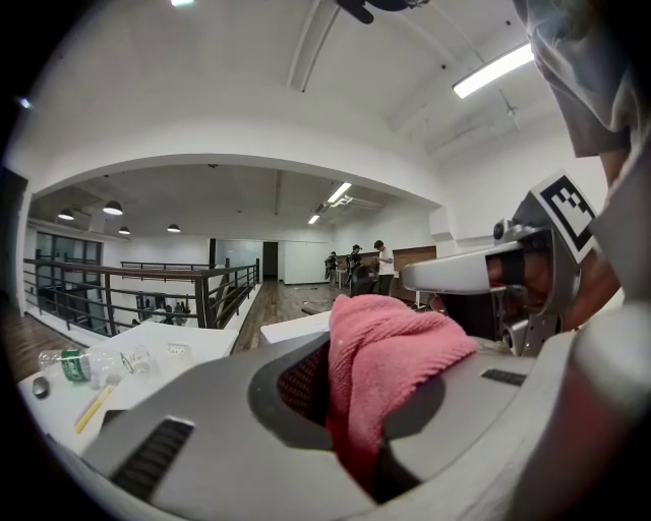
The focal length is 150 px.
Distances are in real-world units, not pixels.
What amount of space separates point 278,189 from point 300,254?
8.048 ft

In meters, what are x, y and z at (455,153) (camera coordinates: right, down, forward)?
(2.163, -1.880, 2.114)

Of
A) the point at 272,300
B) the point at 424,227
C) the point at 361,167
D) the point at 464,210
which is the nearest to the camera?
the point at 361,167

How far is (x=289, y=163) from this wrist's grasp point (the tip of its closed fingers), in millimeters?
1693

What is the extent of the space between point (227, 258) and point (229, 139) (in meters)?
4.981

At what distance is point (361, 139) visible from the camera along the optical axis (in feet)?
5.679

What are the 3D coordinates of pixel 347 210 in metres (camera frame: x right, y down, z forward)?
(0.309, -1.585, 5.380)

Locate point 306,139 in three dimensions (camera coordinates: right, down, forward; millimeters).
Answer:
(-353, -1254, 1431)

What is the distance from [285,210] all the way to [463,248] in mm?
5444

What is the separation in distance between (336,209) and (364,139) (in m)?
3.514

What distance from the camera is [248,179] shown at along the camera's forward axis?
11.318 feet

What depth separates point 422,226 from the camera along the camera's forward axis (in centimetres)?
314.5

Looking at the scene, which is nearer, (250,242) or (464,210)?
(464,210)

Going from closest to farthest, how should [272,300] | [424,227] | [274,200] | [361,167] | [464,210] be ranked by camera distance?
[361,167]
[464,210]
[424,227]
[272,300]
[274,200]

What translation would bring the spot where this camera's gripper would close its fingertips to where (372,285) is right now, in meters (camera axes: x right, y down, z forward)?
(0.300, 0.232, 1.240)

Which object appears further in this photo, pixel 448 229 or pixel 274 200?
pixel 274 200

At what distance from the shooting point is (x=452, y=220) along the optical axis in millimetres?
2350

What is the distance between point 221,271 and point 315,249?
421.1 cm

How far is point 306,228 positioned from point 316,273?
1.750m

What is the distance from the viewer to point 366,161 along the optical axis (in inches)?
68.45

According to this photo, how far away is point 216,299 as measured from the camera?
12.143 ft

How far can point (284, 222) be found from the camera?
17.751ft

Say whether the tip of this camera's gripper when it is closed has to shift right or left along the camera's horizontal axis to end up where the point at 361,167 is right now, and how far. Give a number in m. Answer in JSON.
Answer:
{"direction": "right", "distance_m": 0.267}

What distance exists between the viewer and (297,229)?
5591 mm

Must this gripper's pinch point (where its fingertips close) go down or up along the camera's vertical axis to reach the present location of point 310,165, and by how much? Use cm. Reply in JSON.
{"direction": "up", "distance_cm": 98.0}

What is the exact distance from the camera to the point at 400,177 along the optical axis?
1965 millimetres

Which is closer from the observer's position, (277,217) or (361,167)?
(361,167)
